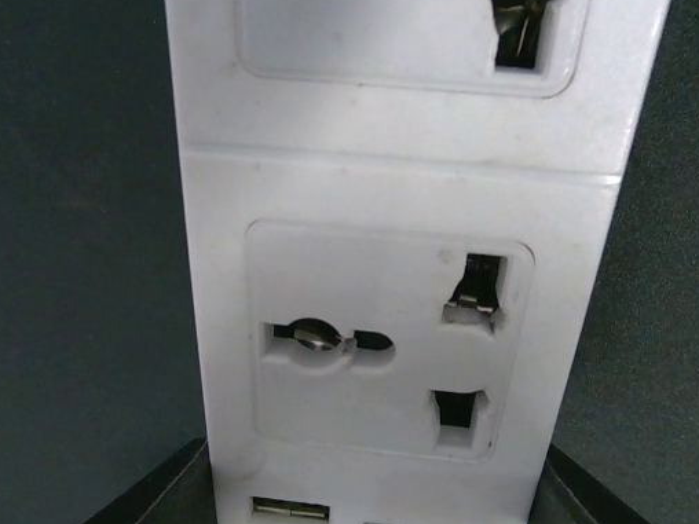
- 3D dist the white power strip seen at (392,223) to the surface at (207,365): 4 centimeters.
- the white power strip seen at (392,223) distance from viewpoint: 7 centimeters.
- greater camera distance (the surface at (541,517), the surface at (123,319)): The surface at (123,319).
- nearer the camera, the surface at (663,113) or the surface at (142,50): The surface at (663,113).
